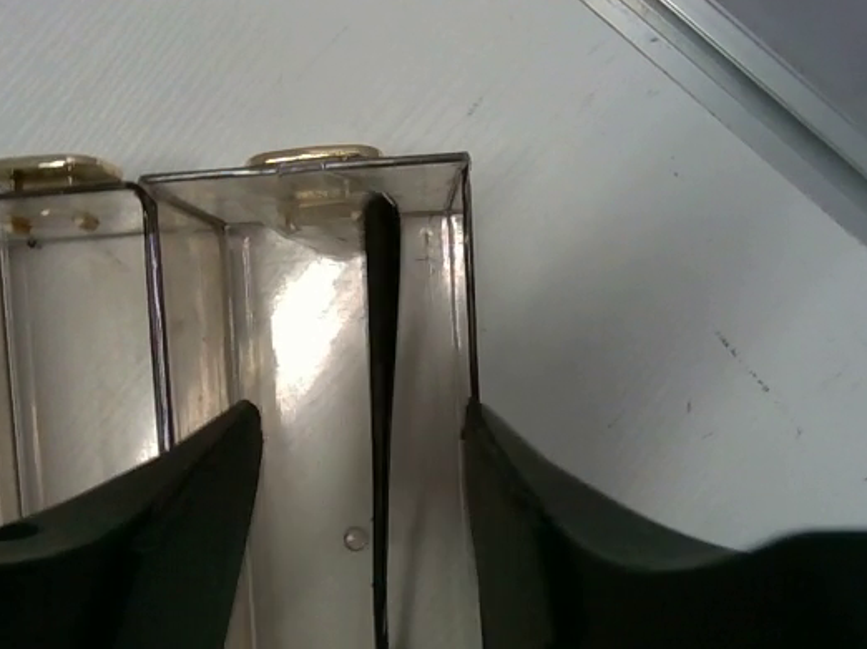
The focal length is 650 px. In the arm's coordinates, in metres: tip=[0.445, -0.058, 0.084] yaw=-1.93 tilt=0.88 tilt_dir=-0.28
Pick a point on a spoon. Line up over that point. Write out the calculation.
Spoon: pixel (384, 420)
Going straight down, the gripper lands at: (387, 393)
Gap right in the image ≈ -0.001 m
Gap up in the image ≈ -0.009 m
Image right, in the arm's axes = (cos(yaw), sin(yaw)) = (cos(-1.93), sin(-1.93)) = (-0.352, -0.936)
Image up, in the arm's axes = (-sin(yaw), cos(yaw)) = (0.936, -0.352)
Move = gap right × image right + gap up × image up = -0.001 × (-0.352, -0.936) + (-0.009) × (0.936, -0.352) = (-0.008, 0.004) m
New position = tip + move = (0.445, -0.058) + (-0.008, 0.004) = (0.437, -0.054) m
Distance to move = √((-0.008)² + 0.004²) = 0.009 m
Lined up already (within 0.02 m)? 0.009 < 0.02, so yes
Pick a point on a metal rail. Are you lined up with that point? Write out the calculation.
Metal rail: pixel (721, 73)
Going straight down, the gripper lands at: (387, 393)
Gap right in the image ≈ 0.109 m
Gap up in the image ≈ 0.108 m
Image right, in the arm's axes = (cos(yaw), sin(yaw)) = (cos(-1.93), sin(-1.93)) = (-0.352, -0.936)
Image up, in the arm's axes = (-sin(yaw), cos(yaw)) = (0.936, -0.352)
Move = gap right × image right + gap up × image up = 0.109 × (-0.352, -0.936) + 0.108 × (0.936, -0.352) = (0.063, -0.140) m
New position = tip + move = (0.445, -0.058) + (0.063, -0.140) = (0.508, -0.198) m
Distance to move = √(0.063² + (-0.140)²) = 0.154 m
Lined up (within 0.02 m)? 0.154 ≥ 0.02, so no
